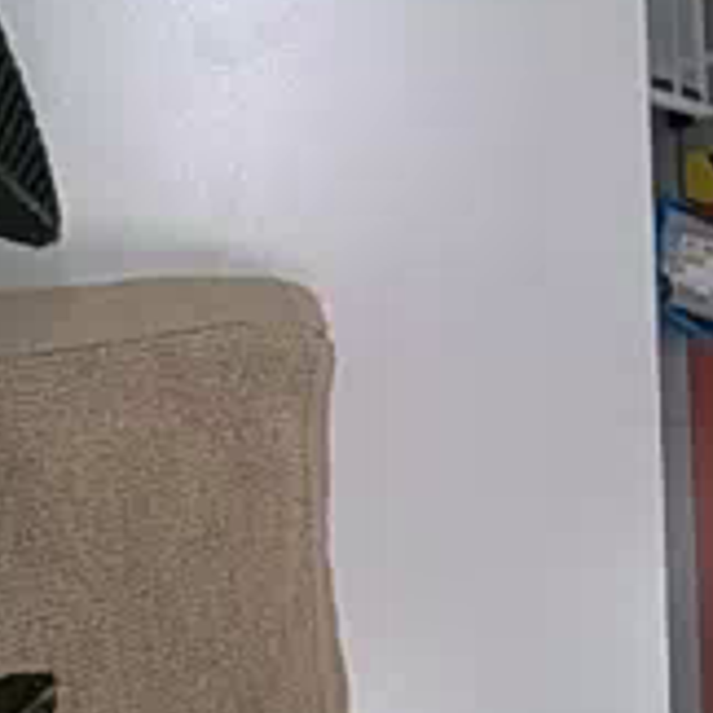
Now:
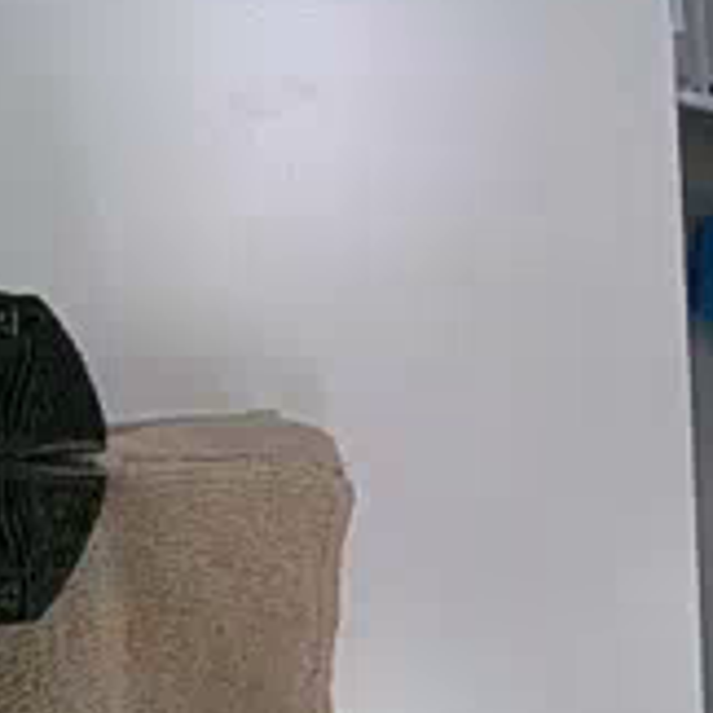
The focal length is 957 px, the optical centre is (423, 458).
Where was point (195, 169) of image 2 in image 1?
[164, 114]
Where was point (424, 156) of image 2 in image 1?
[402, 114]
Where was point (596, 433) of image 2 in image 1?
[571, 412]
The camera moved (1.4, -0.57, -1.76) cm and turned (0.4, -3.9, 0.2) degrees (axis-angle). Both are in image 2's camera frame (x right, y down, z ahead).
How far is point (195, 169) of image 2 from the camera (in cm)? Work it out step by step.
In image 1: (164, 114)
Lens distortion: small
Corrected for the turn = (164, 114) rotated by (-0.4, 3.9, -0.2) degrees = (232, 128)
Disparity in y = 128 - 169 = -41 px
Pixels from centre = 128 - 458 = -330 px
Depth = (focal length · move down - pixels from centre · move ahead) / disparity = (957 · (-0.57) - (-330) · (-1.76)) / (-41) = (-545.49 - 580.8) / (-41) = -1126.29 / (-41) = 27.5 cm
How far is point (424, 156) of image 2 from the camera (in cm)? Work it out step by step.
In image 1: (402, 114)
Lens distortion: small
Corrected for the turn = (402, 114) rotated by (-0.4, 3.9, -0.2) degrees = (466, 121)
Disparity in x = 466 - 424 = 42 px
Pixels from centre = 466 - 423 = 43 px
Depth = (focal length · move right - pixels from centre · move ahead) / disparity = (957 · 1.4 - 43 · (-1.76)) / 42 = (1339.8 - (-75.68)) / 42 = 1415.48 / 42 = 33.7 cm
